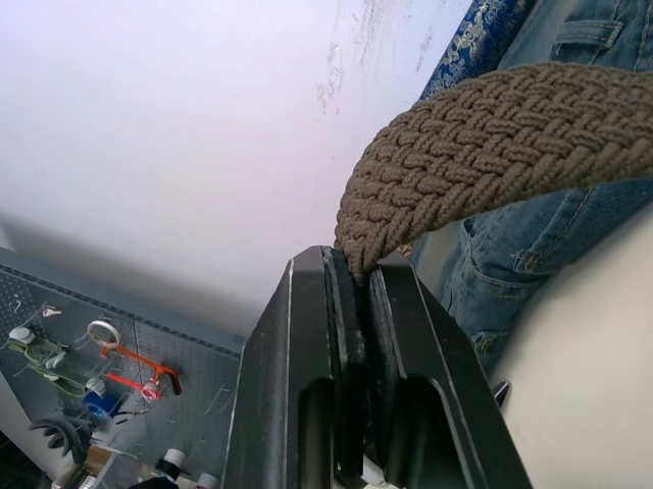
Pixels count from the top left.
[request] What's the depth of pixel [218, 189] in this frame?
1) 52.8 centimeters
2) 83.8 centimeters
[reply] 2) 83.8 centimeters
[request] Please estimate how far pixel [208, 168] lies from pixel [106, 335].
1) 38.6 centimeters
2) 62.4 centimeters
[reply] 2) 62.4 centimeters
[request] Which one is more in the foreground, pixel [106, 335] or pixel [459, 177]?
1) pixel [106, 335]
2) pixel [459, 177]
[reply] 2) pixel [459, 177]
